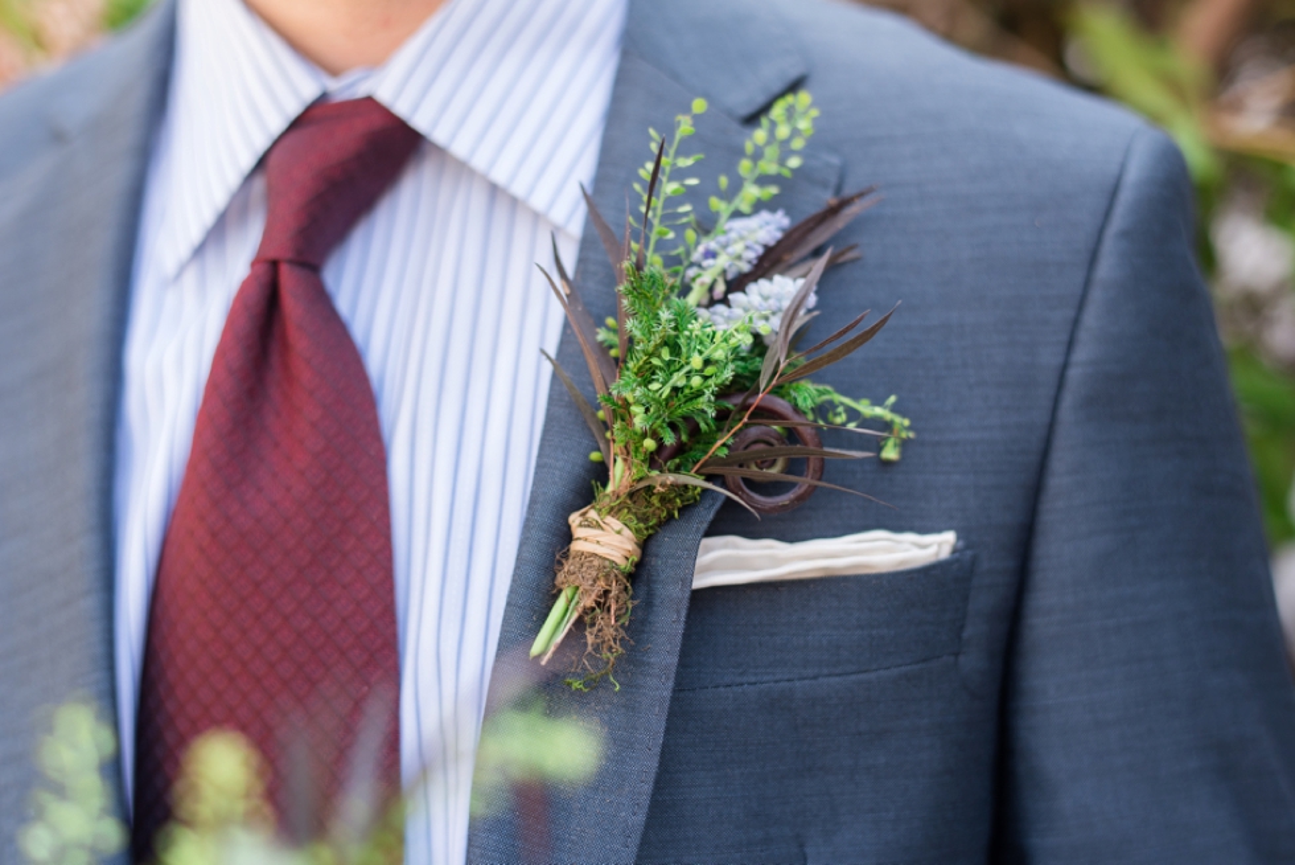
<question>To pick up the boutonniere near (704, 367), how wide is it across? Give it in centimeters. Round it. Answer in JSON.</question>
<answer>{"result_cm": 11}</answer>
<question>Can you estimate how long the boutonniere near (704, 367) is? Give it in centimeters. Round it. Answer in JSON.</question>
<answer>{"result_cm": 17}</answer>
<question>Give me a length estimate for the tie knot near (329, 176). Give it in centimeters. Round it. Answer in JSON.</question>
<answer>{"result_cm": 6}</answer>
<question>how wide would u say the tie knot near (329, 176) is
Give it in centimeters. Round it. Answer in JSON.</question>
<answer>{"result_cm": 4}</answer>
